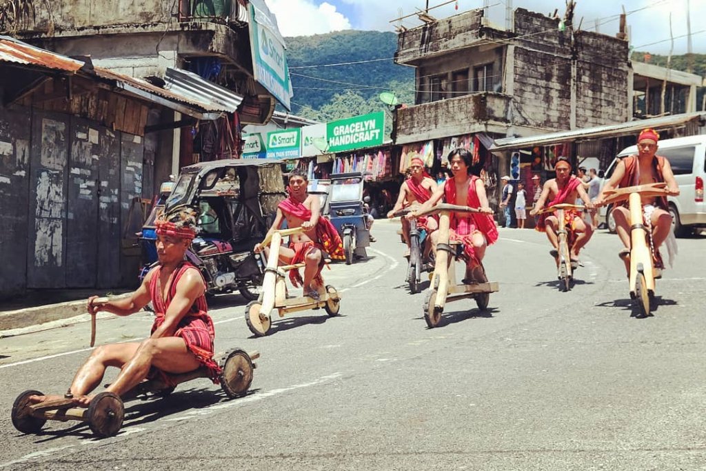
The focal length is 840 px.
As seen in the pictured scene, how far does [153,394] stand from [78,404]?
1.10 m

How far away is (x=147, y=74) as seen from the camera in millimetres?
19250

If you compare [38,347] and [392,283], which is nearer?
[38,347]

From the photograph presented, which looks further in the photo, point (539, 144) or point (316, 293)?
point (539, 144)

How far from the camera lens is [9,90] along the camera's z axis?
12.5 m

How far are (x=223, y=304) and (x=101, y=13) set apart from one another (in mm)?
10003

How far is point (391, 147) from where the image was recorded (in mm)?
38812

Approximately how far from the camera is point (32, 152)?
13.1 metres

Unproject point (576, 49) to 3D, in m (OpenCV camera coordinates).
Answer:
(9.67, -8.07, 36.44)

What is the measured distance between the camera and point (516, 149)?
3173cm

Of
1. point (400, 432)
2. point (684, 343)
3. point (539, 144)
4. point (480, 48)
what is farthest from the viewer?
point (480, 48)

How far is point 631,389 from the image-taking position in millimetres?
5461

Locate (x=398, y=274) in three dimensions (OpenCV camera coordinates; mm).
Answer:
(817, 711, 15211)

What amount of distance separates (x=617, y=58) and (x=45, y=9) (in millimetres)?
26545

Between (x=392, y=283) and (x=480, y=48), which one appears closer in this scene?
(x=392, y=283)

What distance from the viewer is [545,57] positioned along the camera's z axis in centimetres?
3559

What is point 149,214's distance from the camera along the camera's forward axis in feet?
47.8

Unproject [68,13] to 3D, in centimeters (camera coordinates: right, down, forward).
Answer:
(-663, -518, 1959)

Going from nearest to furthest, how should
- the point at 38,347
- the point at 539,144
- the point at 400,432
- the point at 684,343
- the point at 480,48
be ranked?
the point at 400,432
the point at 684,343
the point at 38,347
the point at 539,144
the point at 480,48

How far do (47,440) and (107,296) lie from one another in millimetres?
8783

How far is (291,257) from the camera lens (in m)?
9.69

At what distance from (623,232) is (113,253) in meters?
9.20

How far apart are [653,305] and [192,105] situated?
30.4 feet
